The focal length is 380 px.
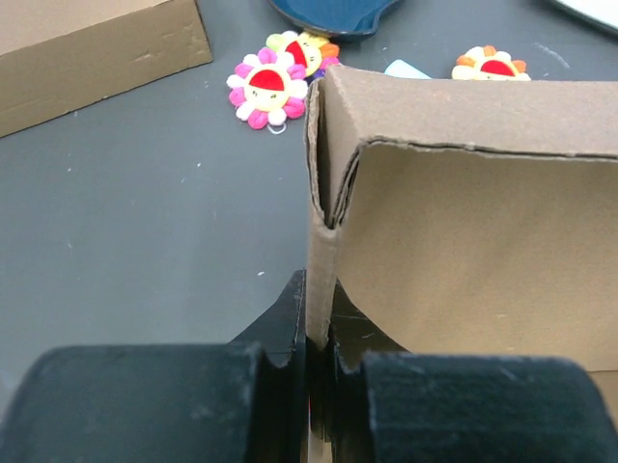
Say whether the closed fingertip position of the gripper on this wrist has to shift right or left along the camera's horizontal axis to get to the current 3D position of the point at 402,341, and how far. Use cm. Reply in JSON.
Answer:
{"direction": "right", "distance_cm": 4.3}

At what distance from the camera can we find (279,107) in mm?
309

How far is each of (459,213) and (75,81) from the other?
32.0 centimetres

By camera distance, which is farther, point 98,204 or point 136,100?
point 136,100

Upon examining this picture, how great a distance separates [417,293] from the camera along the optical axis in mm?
169

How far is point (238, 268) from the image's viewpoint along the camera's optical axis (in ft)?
0.876

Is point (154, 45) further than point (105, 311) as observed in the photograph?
Yes

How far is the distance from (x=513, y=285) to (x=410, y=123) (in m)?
0.129

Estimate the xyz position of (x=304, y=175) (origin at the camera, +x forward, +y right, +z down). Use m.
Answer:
(0.298, -0.007, -0.045)

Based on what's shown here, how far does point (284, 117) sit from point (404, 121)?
24.9 cm

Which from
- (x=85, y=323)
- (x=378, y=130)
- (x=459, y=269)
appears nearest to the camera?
(x=378, y=130)

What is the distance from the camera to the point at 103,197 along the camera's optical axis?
29.1cm

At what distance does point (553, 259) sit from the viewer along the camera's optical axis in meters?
0.166

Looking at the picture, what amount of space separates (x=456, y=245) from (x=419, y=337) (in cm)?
5.4

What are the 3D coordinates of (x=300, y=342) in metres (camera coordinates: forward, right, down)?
(0.082, -0.003, 0.024)

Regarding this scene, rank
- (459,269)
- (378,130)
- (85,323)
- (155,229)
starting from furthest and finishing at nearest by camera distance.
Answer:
(155,229)
(85,323)
(459,269)
(378,130)

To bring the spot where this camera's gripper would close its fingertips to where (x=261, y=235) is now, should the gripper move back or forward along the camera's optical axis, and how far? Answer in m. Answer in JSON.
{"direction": "forward", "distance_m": 0.128}

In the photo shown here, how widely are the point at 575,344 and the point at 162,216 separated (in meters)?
0.277

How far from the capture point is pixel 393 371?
3.2cm

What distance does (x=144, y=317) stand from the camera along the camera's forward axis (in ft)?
0.830

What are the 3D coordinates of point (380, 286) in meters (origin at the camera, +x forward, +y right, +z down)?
(0.165, 0.029, 0.024)

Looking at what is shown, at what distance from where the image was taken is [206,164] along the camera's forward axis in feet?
0.992

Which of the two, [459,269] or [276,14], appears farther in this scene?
[276,14]

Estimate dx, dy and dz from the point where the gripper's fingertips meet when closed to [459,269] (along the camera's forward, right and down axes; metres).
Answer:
(0.015, 0.062, -0.003)

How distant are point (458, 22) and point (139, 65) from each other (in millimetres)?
302

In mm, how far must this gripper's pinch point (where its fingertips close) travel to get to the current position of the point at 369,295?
30

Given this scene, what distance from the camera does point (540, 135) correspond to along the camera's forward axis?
3.07 inches
